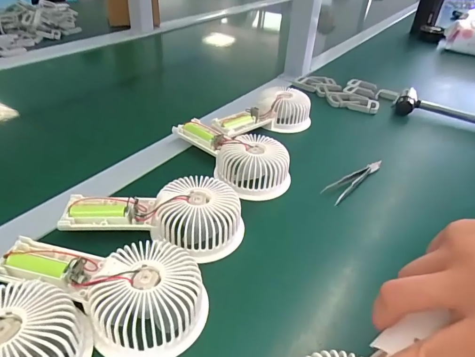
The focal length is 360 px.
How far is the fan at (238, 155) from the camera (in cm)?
43.3
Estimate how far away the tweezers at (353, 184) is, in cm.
43.4
